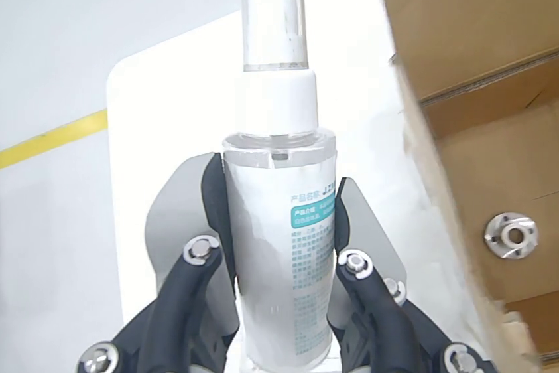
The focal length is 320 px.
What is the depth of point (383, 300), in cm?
7.7
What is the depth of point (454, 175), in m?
0.410
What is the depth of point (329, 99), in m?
0.457
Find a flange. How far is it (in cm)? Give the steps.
Position in the image: (509, 234)
Opposite edges: (511, 212), (511, 259)
Apparent span = 259 - 212 = 47 px
Real span ≈ 5.6 cm
Depth = focal length × real span / apparent span = 320 × 5.6 / 47 = 38.1 cm
